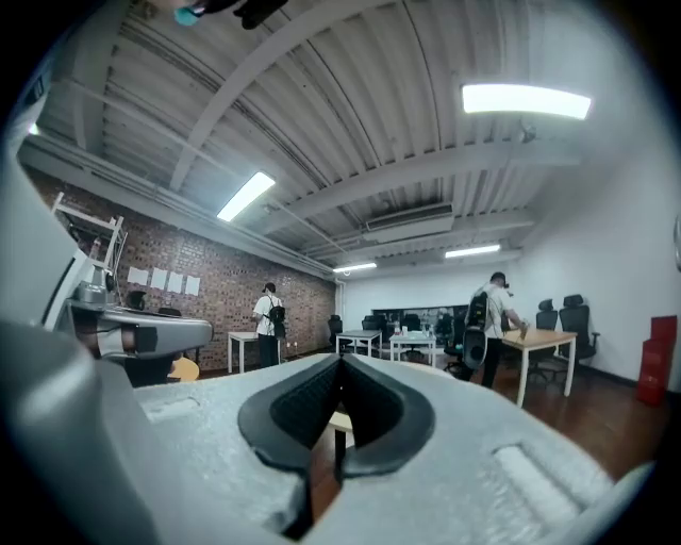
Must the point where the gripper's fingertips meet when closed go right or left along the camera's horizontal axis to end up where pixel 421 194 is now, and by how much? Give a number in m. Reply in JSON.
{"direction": "right", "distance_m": 1.295}

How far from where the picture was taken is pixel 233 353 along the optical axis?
2.561m

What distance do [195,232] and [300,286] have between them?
286.7 cm

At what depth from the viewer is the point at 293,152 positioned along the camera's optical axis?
1642 millimetres

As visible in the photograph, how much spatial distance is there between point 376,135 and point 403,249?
11.347 ft

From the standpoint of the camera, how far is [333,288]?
233.63 inches

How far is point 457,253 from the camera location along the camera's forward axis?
3.059 metres

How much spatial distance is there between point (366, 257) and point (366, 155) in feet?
11.753

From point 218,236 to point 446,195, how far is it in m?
4.080

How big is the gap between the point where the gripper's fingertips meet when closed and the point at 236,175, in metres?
2.206

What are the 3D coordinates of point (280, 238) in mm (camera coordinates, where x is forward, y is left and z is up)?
(3785, 1525, 914)

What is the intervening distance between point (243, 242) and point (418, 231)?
3492 millimetres

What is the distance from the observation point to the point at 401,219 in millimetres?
2483

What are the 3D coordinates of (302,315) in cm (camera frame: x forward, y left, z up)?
(435.7, 109.8, -111.0)

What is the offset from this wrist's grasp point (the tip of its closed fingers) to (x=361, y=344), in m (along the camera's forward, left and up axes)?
(4.469, -0.579, -1.991)

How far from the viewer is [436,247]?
4.244 m

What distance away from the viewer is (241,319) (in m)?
2.809

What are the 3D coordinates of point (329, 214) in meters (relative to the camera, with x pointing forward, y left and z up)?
(2.922, 0.240, 1.160)

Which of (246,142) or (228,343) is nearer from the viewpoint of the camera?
(246,142)

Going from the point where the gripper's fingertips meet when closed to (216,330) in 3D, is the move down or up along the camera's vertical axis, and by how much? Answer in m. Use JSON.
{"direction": "down", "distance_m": 0.917}

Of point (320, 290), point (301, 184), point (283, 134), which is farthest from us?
point (320, 290)

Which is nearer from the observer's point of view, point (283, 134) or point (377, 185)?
point (283, 134)

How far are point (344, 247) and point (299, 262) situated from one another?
140.4 centimetres

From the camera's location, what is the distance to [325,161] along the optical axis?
1.792 meters

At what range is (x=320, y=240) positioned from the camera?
12.629ft

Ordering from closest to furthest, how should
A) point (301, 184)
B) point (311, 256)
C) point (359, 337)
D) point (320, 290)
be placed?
point (301, 184) → point (359, 337) → point (311, 256) → point (320, 290)

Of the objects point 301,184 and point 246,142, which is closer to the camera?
point 246,142
